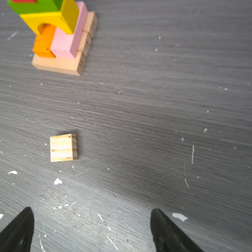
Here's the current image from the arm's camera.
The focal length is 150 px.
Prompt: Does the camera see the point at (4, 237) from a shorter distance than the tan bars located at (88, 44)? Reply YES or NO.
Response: YES

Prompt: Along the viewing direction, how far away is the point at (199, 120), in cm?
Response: The point at (199, 120) sits about 16.8 cm away.

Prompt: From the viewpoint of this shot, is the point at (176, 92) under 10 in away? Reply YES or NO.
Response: YES

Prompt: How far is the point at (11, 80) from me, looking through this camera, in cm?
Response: I'd say 20.8 cm.

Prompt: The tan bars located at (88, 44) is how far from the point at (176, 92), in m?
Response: It's about 0.123 m.

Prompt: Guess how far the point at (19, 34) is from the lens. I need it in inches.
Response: Depth: 8.7 in.

